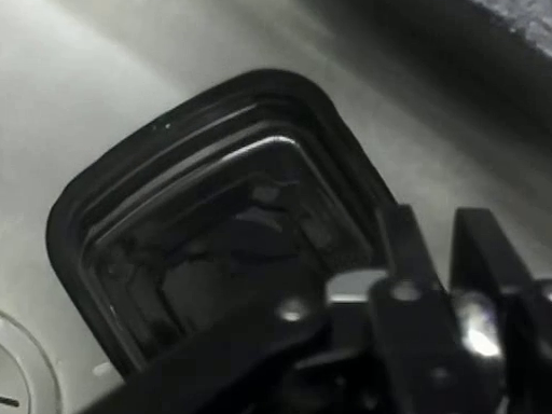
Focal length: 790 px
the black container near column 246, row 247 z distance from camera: 14.2 inches
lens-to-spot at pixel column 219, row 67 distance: 14.8 inches
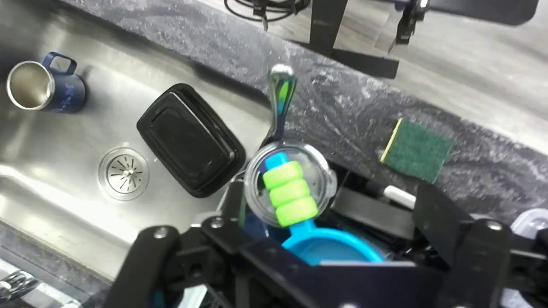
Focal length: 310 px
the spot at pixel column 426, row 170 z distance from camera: 18.0 inches
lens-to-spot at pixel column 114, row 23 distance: 20.3 inches
